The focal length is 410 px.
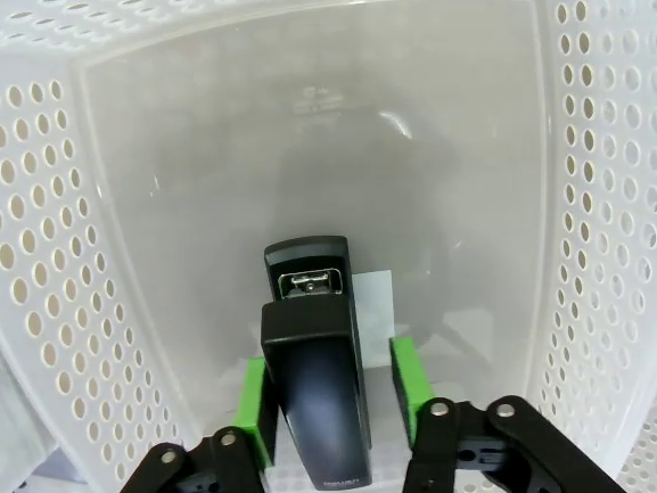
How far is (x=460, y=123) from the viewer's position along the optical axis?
0.479 ft

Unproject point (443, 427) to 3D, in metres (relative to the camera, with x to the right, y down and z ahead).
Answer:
(0.029, 0.046, 0.095)

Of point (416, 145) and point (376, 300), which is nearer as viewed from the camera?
point (416, 145)

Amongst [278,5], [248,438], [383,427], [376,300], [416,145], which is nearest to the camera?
[248,438]

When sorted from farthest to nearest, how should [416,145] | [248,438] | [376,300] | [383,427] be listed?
[383,427] > [376,300] > [416,145] > [248,438]

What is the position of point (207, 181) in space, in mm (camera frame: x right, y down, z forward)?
(-46, -25, 152)

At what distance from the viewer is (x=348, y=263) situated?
154 millimetres

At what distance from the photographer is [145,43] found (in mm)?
130

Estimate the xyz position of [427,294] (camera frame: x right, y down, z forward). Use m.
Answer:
(0.042, 0.020, 0.173)

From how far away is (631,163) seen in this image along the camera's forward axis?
107 millimetres

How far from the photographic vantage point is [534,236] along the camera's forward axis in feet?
0.539

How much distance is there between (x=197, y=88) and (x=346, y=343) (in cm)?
10.3

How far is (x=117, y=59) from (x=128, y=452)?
15.9 cm

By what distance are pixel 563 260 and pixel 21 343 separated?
0.677 ft

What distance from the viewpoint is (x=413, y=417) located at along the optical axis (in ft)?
0.356

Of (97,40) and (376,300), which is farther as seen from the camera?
(376,300)

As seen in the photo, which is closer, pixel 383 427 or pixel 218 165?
pixel 218 165

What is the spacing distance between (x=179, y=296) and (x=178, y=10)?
115 millimetres

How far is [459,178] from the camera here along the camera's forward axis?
0.506ft

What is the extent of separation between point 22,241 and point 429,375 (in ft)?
0.593

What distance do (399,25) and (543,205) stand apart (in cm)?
9.4

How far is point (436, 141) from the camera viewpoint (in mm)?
149

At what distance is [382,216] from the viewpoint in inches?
6.28
